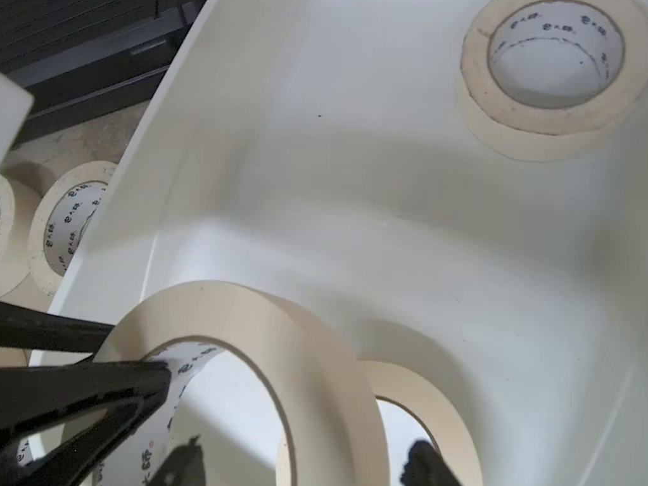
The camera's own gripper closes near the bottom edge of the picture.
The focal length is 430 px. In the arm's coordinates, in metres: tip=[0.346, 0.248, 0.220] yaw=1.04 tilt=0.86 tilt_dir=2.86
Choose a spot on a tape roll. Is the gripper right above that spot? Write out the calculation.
Tape roll: at (556, 70)
Where the gripper would land: (326, 454)
Offset right in the image ≈ 0.139 m
Offset up in the image ≈ 0.228 m
Image right, in the arm's axes = (cos(yaw), sin(yaw)) = (cos(1.04), sin(1.04)) = (0.506, 0.862)
Image up, in the arm's axes = (-sin(yaw), cos(yaw)) = (-0.862, 0.506)
Move = offset right · image right + offset up · image up = 0.139 · (0.506, 0.862) + 0.228 · (-0.862, 0.506) = (-0.126, 0.235) m
Target = tip + move = (0.346, 0.248) + (-0.126, 0.235) = (0.220, 0.483) m
Length of the move = √((-0.126)² + 0.235²) = 0.267 m
Lined up (within 0.02 m)? 0.267 ≥ 0.02, so no
